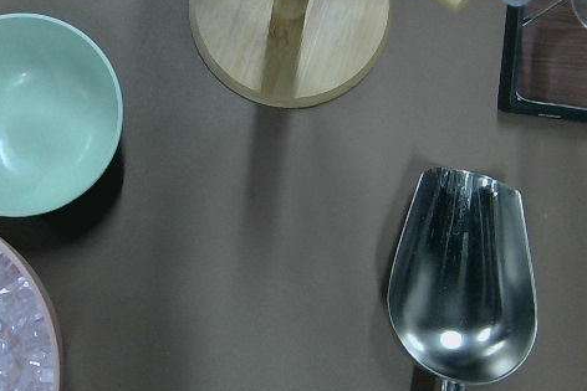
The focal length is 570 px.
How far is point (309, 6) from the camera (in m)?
0.424
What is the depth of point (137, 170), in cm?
42.4
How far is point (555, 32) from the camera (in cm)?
42.5
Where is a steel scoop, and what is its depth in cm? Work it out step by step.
Position in the image: (460, 294)
Endpoints: (394, 331), (535, 314)
Apparent span = sqrt((535 - 394)**2 + (331 - 314)**2) = 142 px
True span ~ 9.3 cm
Depth = focal length * true span / apparent span = 570 * 9.3 / 142 = 37.3 cm
